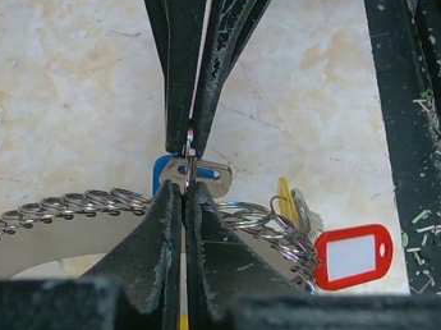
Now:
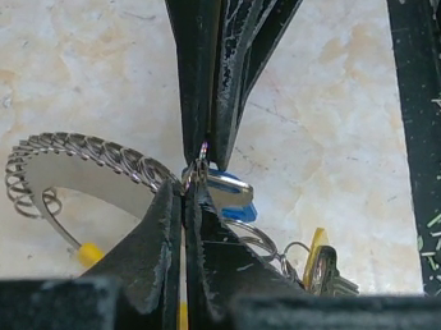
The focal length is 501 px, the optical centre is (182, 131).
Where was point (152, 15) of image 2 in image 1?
[138, 32]
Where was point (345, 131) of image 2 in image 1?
[327, 133]
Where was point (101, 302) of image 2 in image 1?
on the gripper
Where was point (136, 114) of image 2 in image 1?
[123, 127]
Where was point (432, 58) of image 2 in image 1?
[412, 60]
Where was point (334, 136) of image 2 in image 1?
[316, 139]
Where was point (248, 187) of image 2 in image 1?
moved
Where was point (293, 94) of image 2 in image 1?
[275, 100]
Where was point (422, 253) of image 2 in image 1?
[407, 249]
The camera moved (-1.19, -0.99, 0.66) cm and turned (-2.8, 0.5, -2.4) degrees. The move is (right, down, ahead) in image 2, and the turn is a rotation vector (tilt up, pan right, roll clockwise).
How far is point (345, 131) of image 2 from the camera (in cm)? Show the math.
Same point in image 1: (327, 133)
Lens distortion: small
Without the rotation = (327, 133) rotated by (2.8, -0.5, 2.4) degrees = (323, 115)
Disparity in x = 323 − 345 = -22 px
Pixels from centre = 323 − 182 = 141 px
Depth = (focal length × move right − pixels from centre × move ahead) / disparity = (501 × (-1.19) − 141 × 0.66) / (-22) = (-596.19 − 93.06) / (-22) = -689.25 / (-22) = 31.3 cm
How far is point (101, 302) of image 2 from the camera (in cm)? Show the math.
Same point in image 1: it moves with the camera, so can't triangulate
Depth by eye ≈ 3.5 cm
